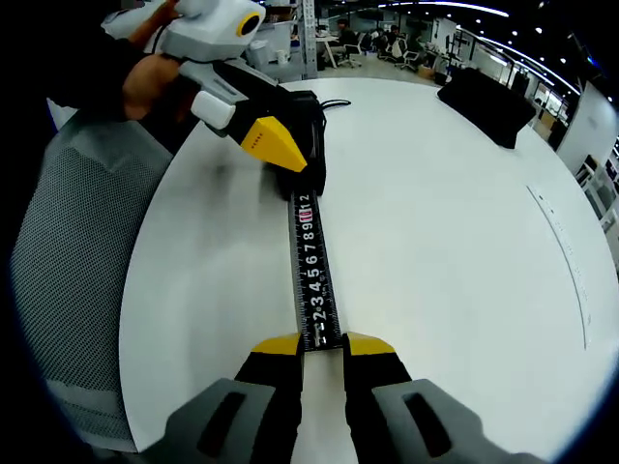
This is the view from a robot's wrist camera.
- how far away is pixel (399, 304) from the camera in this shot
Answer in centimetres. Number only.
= 13.3
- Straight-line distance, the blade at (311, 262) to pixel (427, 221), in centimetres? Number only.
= 11.3
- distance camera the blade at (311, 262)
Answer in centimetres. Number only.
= 14.0
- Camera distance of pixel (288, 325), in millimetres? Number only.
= 130
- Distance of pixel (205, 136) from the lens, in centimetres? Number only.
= 29.1
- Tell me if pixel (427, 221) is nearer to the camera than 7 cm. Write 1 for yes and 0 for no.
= 0
